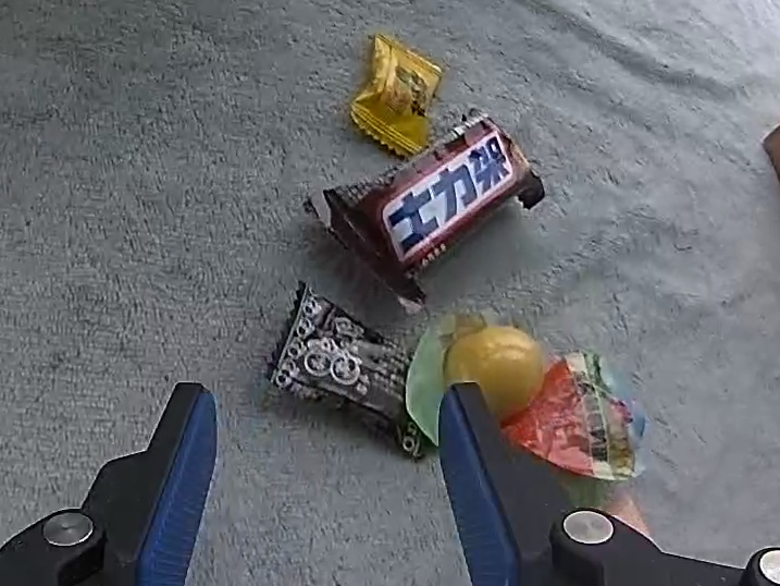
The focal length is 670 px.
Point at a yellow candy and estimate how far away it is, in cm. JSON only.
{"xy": [395, 84], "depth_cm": 21.2}
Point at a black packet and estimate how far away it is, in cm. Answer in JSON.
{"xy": [341, 365], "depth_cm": 16.4}
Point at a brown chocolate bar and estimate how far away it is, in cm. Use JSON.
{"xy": [433, 202], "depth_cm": 18.5}
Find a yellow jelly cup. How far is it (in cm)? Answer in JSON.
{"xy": [493, 359], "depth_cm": 17.6}
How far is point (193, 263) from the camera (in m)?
0.171
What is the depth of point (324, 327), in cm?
17.0
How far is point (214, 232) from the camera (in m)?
0.177
